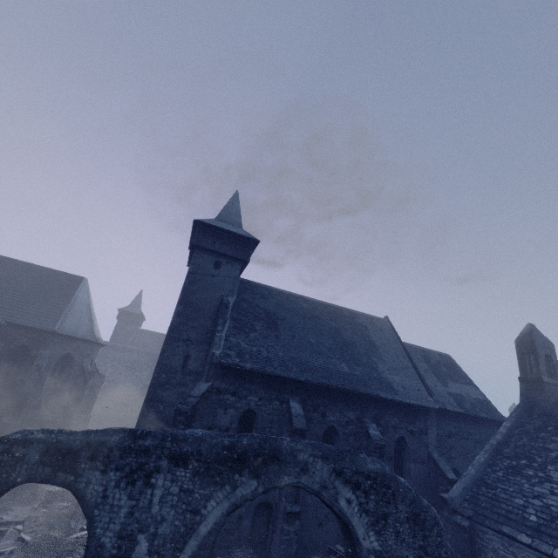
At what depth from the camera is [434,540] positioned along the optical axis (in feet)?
30.4

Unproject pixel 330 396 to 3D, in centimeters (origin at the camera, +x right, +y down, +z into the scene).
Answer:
(272, 614, 1461)

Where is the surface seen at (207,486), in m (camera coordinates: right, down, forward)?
(-2.12, 6.14, 8.24)

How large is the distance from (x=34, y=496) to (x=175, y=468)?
32.7 feet

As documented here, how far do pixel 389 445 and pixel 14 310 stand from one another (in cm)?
2443

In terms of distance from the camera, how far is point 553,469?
12.1 meters

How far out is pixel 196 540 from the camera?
7.77 meters

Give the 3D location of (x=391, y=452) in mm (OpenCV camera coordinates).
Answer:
(5950, 9166, 14703)

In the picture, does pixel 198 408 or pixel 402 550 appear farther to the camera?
pixel 198 408

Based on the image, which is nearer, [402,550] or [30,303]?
[402,550]

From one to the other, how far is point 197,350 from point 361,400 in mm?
9368

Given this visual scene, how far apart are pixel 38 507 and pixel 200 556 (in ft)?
30.8

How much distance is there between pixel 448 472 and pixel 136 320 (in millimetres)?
48369

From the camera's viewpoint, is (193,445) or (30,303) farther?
(30,303)

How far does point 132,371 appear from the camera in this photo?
3412cm

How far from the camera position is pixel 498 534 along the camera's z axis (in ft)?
36.9

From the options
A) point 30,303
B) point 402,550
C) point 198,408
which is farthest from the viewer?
point 30,303

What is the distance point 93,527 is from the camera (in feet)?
23.9

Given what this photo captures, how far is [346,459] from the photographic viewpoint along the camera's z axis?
31.0 ft

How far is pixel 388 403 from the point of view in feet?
51.1

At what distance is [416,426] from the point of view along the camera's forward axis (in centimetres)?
1569

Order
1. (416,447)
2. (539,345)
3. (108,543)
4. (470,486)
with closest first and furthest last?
(108,543), (470,486), (416,447), (539,345)

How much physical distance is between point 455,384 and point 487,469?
21.4 ft
